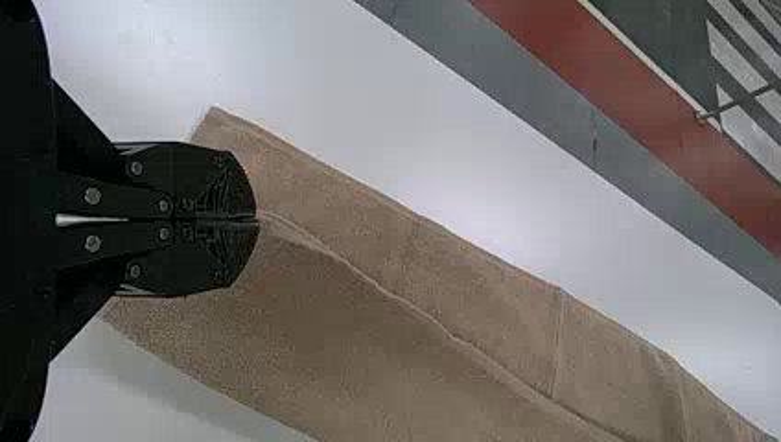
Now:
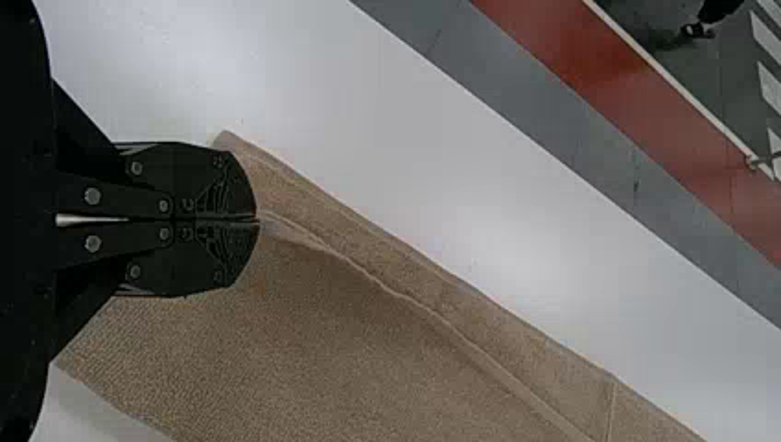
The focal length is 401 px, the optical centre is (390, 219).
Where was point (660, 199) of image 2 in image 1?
[618, 156]
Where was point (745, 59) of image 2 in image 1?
[693, 15]
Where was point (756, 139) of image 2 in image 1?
[705, 94]
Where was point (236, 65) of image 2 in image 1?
[217, 43]
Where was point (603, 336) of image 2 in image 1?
[551, 262]
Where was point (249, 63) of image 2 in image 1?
[228, 41]
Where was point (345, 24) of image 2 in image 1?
out of view
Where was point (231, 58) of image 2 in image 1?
[211, 37]
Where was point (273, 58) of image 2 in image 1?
[248, 35]
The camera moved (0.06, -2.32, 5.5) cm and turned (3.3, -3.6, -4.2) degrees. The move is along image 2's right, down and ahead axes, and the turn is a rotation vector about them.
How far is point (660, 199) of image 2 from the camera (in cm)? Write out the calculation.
Match in image 1: (618, 156)
Lens distortion: small
Without the rotation = (618, 156) rotated by (-3.3, 3.6, 4.2) degrees = (654, 196)
Parallax in x = 654 − 660 = -6 px, too small to triangulate
Depth ≈ 209.9 cm
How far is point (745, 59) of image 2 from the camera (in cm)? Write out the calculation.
Match in image 1: (693, 15)
Lens distortion: small
Without the rotation = (693, 15) rotated by (-3.3, 3.6, 4.2) degrees = (740, 58)
Parallax in x = 740 − 745 = -5 px, too small to triangulate
Depth ≈ 345.7 cm
